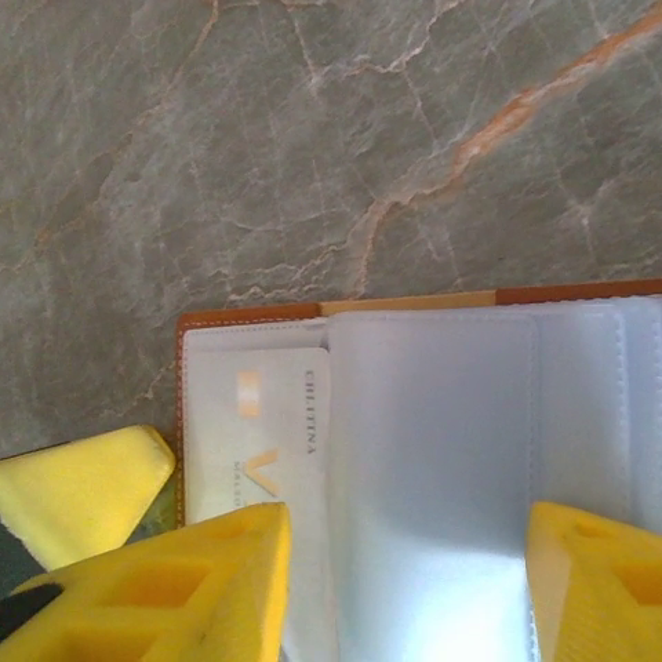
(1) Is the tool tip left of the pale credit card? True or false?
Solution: False
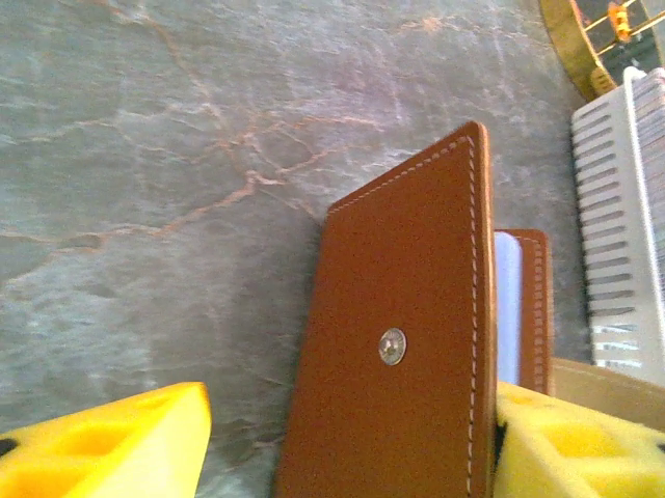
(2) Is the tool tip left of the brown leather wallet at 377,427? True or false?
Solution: True
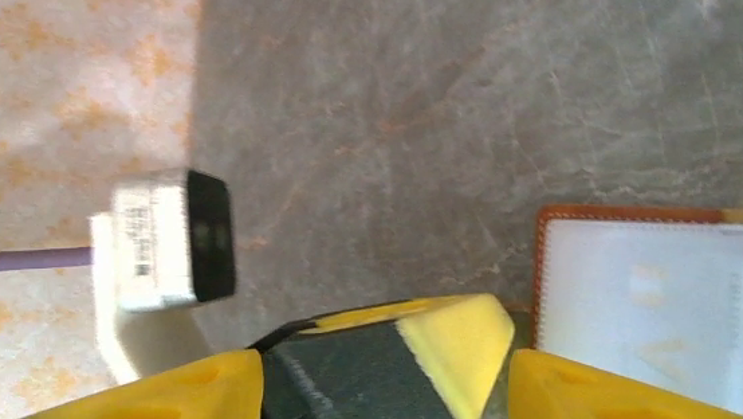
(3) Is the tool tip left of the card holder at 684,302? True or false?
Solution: True
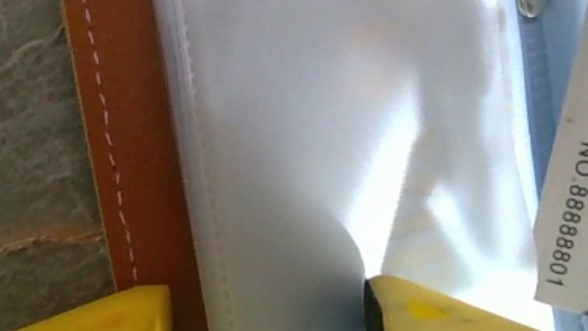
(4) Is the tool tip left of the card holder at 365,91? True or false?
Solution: True
